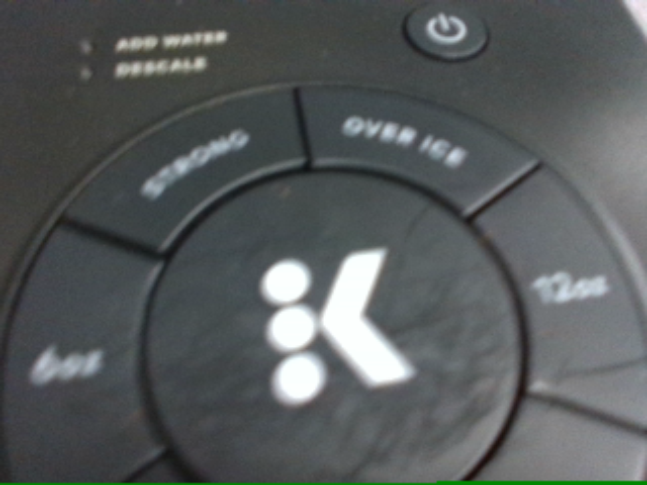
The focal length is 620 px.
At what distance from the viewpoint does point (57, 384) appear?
0.06 meters

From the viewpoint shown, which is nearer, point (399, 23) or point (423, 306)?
point (423, 306)

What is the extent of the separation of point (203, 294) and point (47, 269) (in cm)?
1.7

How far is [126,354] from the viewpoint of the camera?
0.204 ft

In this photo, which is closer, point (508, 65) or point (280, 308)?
point (280, 308)

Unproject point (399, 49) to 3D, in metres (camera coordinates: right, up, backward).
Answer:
(0.009, 0.027, -0.089)

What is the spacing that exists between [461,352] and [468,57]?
0.149 ft

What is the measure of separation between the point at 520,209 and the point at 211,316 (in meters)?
0.04

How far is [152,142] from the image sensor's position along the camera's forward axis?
0.08 metres

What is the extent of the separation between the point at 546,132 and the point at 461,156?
0.01m

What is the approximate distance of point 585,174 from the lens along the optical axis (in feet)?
0.26

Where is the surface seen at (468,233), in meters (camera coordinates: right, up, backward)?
(0.016, 0.001, -0.072)

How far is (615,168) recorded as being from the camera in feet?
0.26

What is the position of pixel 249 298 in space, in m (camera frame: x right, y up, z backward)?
(-0.009, -0.006, -0.066)

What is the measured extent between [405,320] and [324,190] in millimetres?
19

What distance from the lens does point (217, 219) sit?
2.82 inches

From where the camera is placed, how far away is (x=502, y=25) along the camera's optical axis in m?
0.09

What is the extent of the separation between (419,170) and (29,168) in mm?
47

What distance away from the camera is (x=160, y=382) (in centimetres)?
6.1

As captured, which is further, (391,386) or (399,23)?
(399,23)

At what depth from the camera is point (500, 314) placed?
0.07 meters
